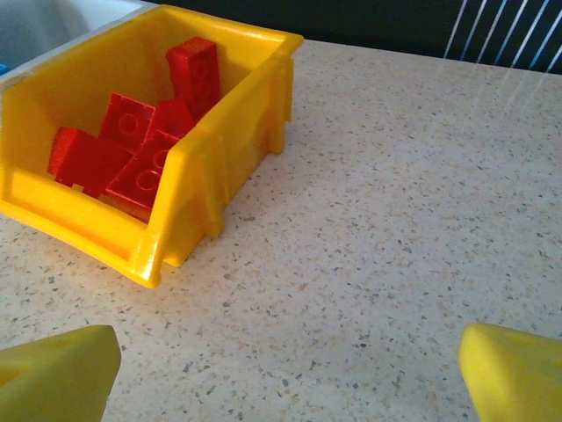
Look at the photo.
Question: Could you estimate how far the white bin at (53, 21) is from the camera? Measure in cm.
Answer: 30 cm.

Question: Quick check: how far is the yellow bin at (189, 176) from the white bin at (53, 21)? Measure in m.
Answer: 0.26 m.

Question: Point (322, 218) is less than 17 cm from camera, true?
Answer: No.

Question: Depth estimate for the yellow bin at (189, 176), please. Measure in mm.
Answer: 157 mm.

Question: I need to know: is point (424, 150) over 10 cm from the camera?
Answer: Yes.

